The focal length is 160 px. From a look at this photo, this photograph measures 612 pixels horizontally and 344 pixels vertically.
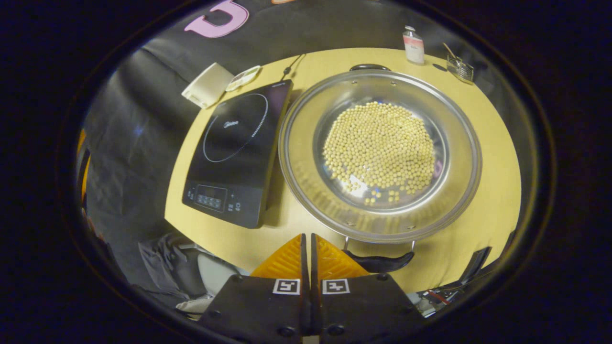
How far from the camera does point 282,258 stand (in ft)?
0.308

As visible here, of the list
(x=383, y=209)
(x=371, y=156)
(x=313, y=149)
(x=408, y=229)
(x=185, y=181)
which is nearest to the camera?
(x=408, y=229)

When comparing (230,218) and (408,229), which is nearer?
(408,229)

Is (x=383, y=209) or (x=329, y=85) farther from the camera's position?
(x=329, y=85)

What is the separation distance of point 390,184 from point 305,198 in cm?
11.7

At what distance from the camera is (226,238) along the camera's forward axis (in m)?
0.256

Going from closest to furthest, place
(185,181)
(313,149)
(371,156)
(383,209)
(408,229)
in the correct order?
(408,229) → (383,209) → (371,156) → (313,149) → (185,181)

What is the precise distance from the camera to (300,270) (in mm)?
80

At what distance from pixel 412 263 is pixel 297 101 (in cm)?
32.3

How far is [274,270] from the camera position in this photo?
0.079 m

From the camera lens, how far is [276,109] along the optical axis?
25.5 centimetres

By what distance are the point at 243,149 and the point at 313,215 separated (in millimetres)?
176

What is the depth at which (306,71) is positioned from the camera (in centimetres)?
37.1

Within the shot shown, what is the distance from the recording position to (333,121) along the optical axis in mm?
243

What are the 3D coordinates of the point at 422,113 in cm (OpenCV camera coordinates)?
(19.1, -11.7, 18.0)

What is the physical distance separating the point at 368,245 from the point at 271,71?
644 mm

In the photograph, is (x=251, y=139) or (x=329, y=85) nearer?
(x=329, y=85)

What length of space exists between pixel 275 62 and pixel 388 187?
0.679m

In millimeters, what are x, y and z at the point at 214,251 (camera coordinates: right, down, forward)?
(-204, 190, 255)

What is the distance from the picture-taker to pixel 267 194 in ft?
0.716

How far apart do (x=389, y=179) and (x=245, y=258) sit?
0.923ft

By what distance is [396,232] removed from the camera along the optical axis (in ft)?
0.432

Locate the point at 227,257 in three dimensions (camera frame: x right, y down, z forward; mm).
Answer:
(-162, 190, 240)
